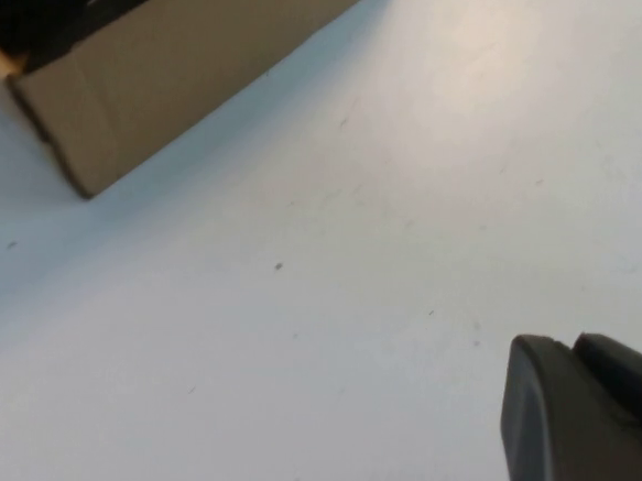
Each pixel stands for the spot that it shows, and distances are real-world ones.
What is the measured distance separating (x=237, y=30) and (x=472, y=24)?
0.617 feet

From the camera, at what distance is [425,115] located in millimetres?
460

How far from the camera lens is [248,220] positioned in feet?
1.382

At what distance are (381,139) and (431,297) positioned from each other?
0.115 meters

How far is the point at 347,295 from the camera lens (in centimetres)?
40.3

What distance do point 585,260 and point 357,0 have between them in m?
0.245

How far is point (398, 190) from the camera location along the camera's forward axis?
43.5cm

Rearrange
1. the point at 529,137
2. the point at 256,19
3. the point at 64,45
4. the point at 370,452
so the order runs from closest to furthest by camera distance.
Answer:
the point at 64,45, the point at 370,452, the point at 256,19, the point at 529,137

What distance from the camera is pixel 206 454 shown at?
0.362 m

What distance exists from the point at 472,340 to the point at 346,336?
0.244ft

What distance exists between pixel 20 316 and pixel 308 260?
17.3 centimetres

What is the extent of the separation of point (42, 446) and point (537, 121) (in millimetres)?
369

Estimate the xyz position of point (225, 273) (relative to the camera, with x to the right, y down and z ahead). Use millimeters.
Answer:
(-59, 20, 406)

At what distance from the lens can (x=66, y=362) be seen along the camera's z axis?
0.381 metres

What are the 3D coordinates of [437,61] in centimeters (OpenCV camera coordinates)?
(8.3, -12.7, 47.9)

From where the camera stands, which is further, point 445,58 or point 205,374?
point 445,58

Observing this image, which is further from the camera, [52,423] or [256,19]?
[256,19]

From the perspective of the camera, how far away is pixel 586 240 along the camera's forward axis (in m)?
0.426

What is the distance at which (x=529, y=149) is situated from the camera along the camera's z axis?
0.452 meters

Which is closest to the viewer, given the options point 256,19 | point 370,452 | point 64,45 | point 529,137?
point 64,45

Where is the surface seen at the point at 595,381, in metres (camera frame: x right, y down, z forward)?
(0.034, 0.018, 0.084)

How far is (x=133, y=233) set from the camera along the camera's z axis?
0.414m
